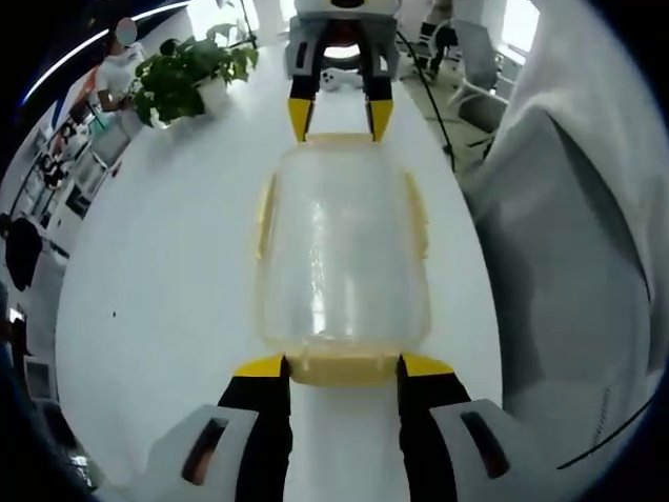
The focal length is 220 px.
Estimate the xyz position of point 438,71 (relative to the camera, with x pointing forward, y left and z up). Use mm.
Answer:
(2146, -1451, 2576)

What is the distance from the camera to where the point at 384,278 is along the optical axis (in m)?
0.190

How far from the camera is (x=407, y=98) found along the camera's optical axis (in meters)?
0.414

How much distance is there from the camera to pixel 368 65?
15.0cm

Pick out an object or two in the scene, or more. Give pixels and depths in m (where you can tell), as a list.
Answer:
- potted plant (188, 80)
- white desk (167, 282): 0.260 m
- clear plastic food container (343, 256)

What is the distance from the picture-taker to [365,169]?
235 mm

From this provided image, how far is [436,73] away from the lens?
2.095m

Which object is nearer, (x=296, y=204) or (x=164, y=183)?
(x=296, y=204)

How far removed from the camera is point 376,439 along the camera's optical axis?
0.517 ft

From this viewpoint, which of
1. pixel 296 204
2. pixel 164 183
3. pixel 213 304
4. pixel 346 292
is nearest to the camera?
pixel 346 292

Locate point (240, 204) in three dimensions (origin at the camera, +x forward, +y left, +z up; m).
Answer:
(0.305, 0.139, 0.068)

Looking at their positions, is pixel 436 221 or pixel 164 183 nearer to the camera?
pixel 436 221

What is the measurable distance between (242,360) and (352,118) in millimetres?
435

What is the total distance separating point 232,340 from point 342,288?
0.468ft

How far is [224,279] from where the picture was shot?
25.3 cm

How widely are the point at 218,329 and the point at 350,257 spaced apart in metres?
0.176

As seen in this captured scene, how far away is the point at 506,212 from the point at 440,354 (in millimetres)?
191

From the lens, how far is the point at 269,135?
38.3 cm
